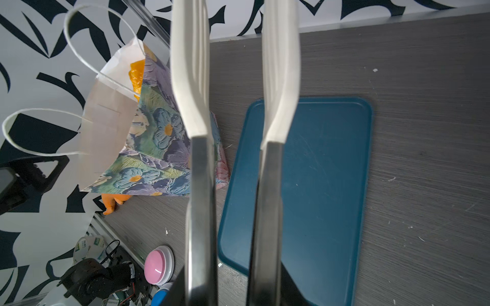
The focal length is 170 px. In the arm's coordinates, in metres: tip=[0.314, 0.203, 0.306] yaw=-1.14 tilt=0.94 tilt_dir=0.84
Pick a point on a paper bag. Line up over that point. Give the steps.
Paper bag: at (156, 148)
Spot straight below the gripper: (303, 231)
Error right in the image ≈ -0.159 m
Error up in the image ≈ 0.112 m
Image right, in the arm's axes = (cos(yaw), sin(yaw)) = (cos(-1.14), sin(-1.14)) = (0.418, -0.909)
Image up, in the arm's axes = (-sin(yaw), cos(yaw)) = (0.909, 0.418)
Move = error right × image right + error up × image up = -0.159 × (0.418, -0.909) + 0.112 × (0.909, 0.418) = (0.035, 0.191) m
New position = tip + move = (0.314, 0.203) + (0.035, 0.191) = (0.349, 0.394) m
Distance to move = √(0.035² + 0.191²) = 0.194 m
Lined up before moving (within 0.02 m)? 0.194 ≥ 0.02, so no
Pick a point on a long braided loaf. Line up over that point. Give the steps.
Long braided loaf: at (136, 75)
Spot straight below the gripper: (303, 231)
Error right in the image ≈ -0.222 m
Error up in the image ≈ 0.256 m
Image right, in the arm's axes = (cos(yaw), sin(yaw)) = (cos(-1.14), sin(-1.14)) = (0.418, -0.909)
Image up, in the arm's axes = (-sin(yaw), cos(yaw)) = (0.909, 0.418)
Move = error right × image right + error up × image up = -0.222 × (0.418, -0.909) + 0.256 × (0.909, 0.418) = (0.140, 0.309) m
New position = tip + move = (0.314, 0.203) + (0.140, 0.309) = (0.454, 0.512) m
Distance to move = √(0.140² + 0.309²) = 0.339 m
Lined up before moving (within 0.02 m)? 0.339 ≥ 0.02, so no
